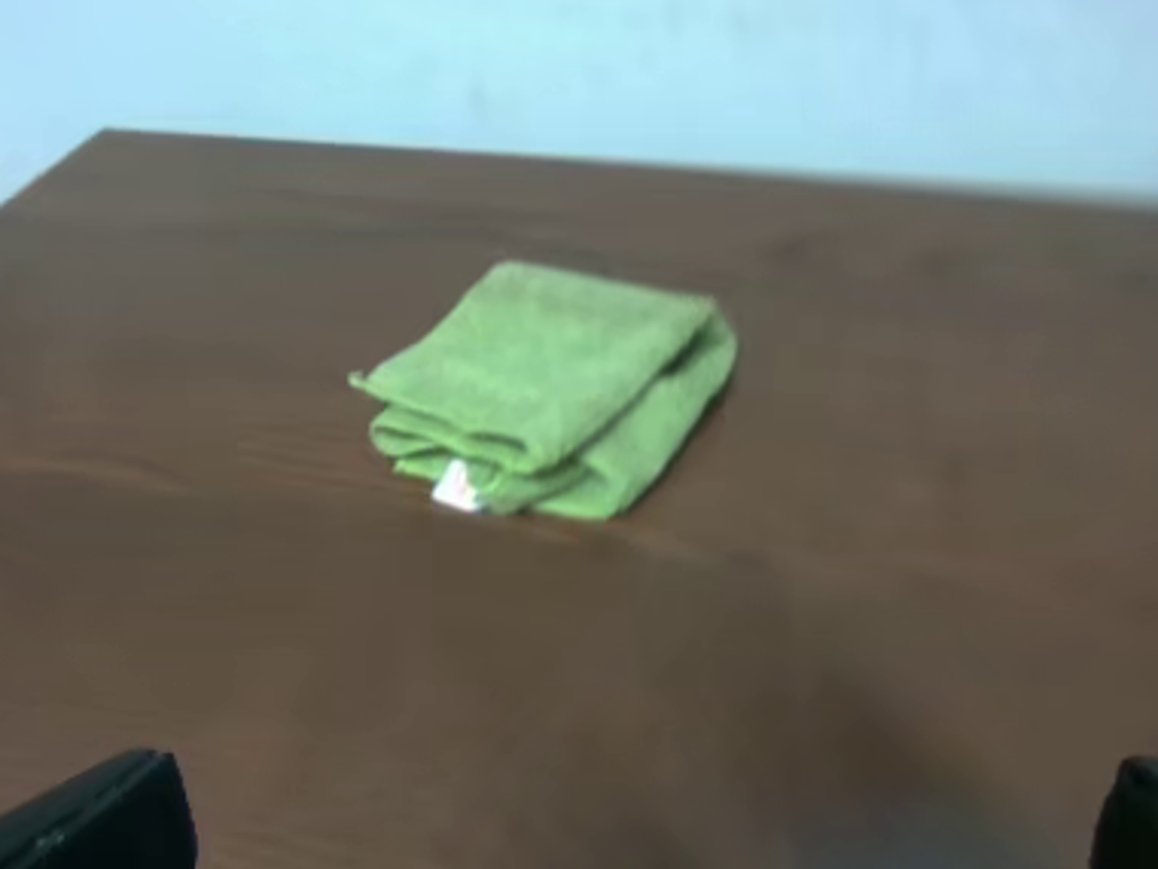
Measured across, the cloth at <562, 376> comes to 15.0 centimetres.
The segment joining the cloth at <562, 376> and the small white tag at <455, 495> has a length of 7.3 centimetres.
